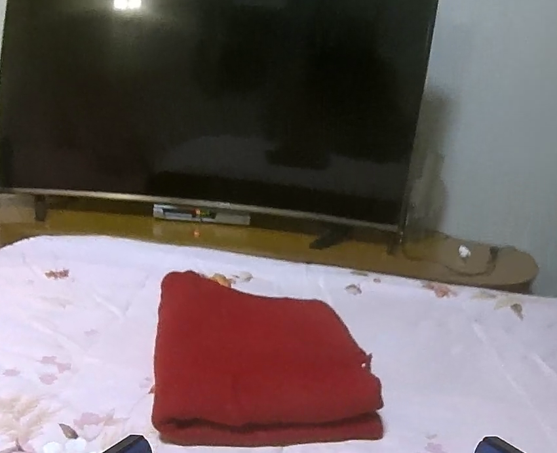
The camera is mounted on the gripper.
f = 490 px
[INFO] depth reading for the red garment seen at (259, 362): 0.50 meters
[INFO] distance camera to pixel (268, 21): 1.18 meters
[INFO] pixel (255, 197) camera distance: 1.31 meters
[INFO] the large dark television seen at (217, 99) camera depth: 1.24 meters
